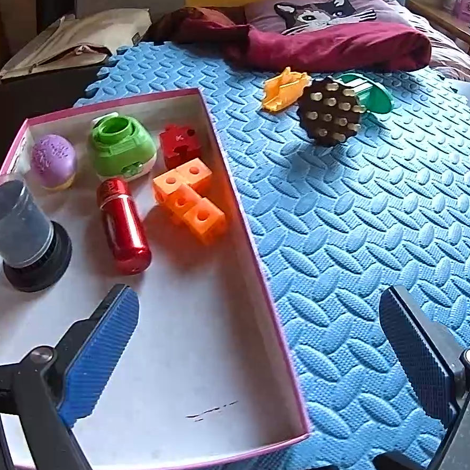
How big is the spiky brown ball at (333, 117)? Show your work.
Actual size ≈ 6.2 cm
Edge pixels: (310, 84), (348, 139)
Size in the image = √((348 − 310)² + (139 − 84)²) = 67 px
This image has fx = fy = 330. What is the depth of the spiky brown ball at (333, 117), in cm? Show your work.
Distance = focal length × actual size ÷ size in the image = 330 × 6.2 ÷ 67 = 30.5 cm
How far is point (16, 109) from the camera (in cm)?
36.3
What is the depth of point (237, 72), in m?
0.405
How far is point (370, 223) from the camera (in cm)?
23.7
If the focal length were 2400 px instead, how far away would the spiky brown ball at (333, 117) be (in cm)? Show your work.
Distance = focal length × actual size ÷ size in the image = 2400 × 6.2 ÷ 67 = 222.1 cm
